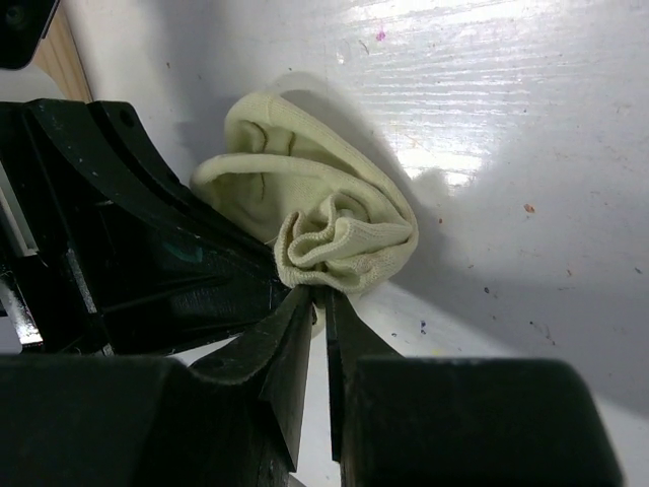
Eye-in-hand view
1. What's the depth of point (308, 71) in this frame (centimeters)? Write numbers in words.
Fourteen centimetres
2. How much farther into the scene does point (591, 271) lie than point (250, 394) (centimeters)? Write numbers in words.
Four centimetres
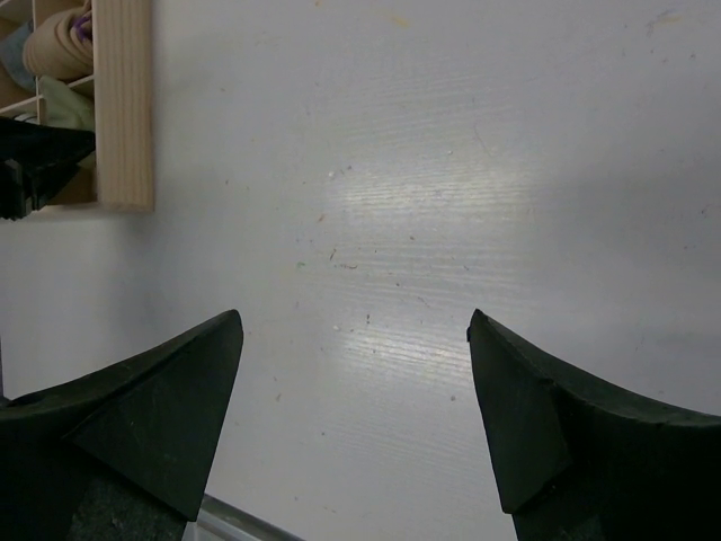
3. What's the depth of point (39, 56) in this frame (centimeters)? Write numbers in words.
Forty centimetres
4. How much farther into the scene does point (211, 74) lie than point (519, 26) (centimeters)? Write numbers in words.
Thirteen centimetres
